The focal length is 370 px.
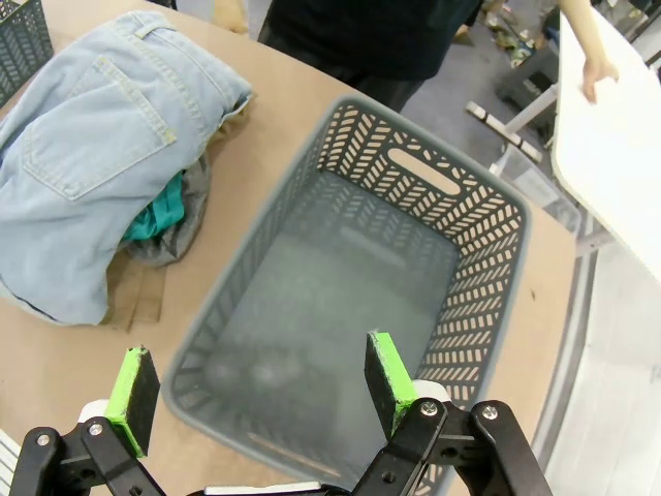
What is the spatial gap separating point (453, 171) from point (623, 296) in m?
1.655

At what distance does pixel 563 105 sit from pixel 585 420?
131.1cm

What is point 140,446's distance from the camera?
9.0 cm

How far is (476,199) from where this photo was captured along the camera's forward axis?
0.365 m

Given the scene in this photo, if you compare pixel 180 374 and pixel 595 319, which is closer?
pixel 180 374

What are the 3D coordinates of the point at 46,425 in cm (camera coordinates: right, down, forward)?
(-29.4, 17.4, 27.9)

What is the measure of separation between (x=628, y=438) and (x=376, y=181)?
4.660 feet

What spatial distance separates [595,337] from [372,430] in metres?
1.637

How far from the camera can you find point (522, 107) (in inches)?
74.62

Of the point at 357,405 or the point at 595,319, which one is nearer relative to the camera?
the point at 357,405

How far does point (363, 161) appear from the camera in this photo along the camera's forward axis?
1.281ft

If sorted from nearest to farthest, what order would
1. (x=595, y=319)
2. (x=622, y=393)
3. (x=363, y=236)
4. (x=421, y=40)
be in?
(x=363, y=236) → (x=421, y=40) → (x=622, y=393) → (x=595, y=319)

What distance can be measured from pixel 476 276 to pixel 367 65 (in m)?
0.416

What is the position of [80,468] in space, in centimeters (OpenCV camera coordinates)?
(-6.5, 5.5, 7.1)

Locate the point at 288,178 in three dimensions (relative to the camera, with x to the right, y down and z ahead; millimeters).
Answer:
(-32, -61, 284)

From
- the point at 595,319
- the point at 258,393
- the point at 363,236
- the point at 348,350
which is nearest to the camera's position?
the point at 258,393

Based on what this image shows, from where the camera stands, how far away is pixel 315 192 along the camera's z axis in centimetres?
41.7

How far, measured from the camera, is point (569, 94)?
668mm

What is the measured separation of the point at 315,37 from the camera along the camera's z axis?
546 millimetres

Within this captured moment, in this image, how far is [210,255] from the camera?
373mm

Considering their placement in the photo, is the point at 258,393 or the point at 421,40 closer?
the point at 258,393

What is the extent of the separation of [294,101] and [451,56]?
1.899 metres

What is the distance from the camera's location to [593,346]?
4.667 feet
